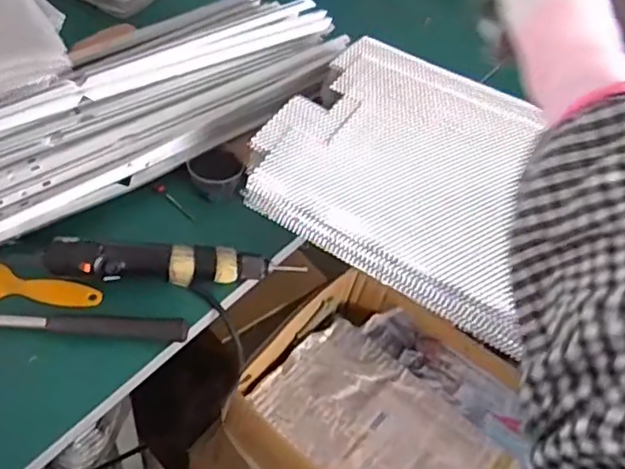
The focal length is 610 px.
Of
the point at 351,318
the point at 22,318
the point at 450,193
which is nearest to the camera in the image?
the point at 22,318

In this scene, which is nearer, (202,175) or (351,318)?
(202,175)

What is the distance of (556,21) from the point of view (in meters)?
0.388

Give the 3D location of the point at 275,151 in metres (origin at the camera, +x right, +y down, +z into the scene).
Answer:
(-0.040, -0.085, 0.617)

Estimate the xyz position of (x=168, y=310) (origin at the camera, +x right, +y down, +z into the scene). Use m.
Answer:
(-0.146, 0.077, 0.598)

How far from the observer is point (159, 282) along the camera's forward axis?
1.989 feet

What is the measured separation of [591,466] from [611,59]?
21.9 centimetres

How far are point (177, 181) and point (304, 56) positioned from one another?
8.89 inches

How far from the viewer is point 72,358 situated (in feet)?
1.802

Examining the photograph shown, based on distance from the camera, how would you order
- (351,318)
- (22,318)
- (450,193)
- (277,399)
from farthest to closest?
(351,318)
(277,399)
(450,193)
(22,318)

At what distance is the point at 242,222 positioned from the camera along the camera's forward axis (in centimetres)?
69.6

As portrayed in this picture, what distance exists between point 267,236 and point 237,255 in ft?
0.314

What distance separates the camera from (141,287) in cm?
60.4

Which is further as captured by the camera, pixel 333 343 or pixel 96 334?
pixel 333 343

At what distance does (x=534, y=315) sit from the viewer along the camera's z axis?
1.265ft

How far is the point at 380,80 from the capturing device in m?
0.705

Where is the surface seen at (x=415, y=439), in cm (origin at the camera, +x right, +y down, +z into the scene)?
(11.2, 23.2, 72.8)

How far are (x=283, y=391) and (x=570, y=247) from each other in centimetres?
44.1

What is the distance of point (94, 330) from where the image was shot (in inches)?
22.32

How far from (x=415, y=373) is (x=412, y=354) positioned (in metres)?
0.024

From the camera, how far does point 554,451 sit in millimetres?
307

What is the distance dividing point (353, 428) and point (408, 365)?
11.9cm

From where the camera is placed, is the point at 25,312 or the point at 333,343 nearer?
the point at 25,312
